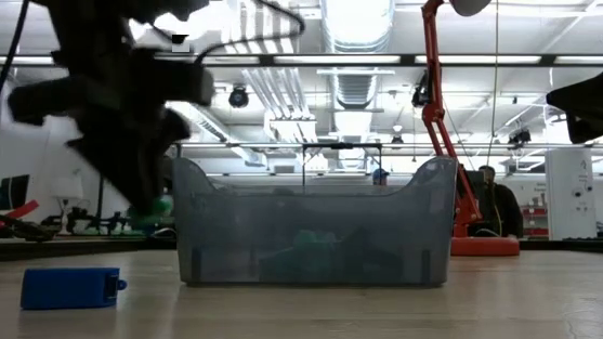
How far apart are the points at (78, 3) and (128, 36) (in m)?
0.04
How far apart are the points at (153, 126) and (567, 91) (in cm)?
42.8
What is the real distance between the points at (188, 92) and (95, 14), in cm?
9.0
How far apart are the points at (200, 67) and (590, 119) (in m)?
0.39
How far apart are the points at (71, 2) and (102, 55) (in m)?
0.05
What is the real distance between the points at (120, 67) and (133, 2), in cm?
5.3
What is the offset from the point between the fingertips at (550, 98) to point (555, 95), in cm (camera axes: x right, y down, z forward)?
0.2, -0.1, -0.6
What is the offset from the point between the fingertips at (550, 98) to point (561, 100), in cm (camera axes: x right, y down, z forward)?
0.7, 0.4, -0.8
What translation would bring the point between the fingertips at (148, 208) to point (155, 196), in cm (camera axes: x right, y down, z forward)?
0.1, -1.1, 0.8
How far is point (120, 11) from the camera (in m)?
0.31
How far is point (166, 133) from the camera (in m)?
0.33
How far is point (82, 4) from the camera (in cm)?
28.6
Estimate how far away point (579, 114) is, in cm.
37.1
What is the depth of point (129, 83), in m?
0.29
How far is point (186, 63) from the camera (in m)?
0.30
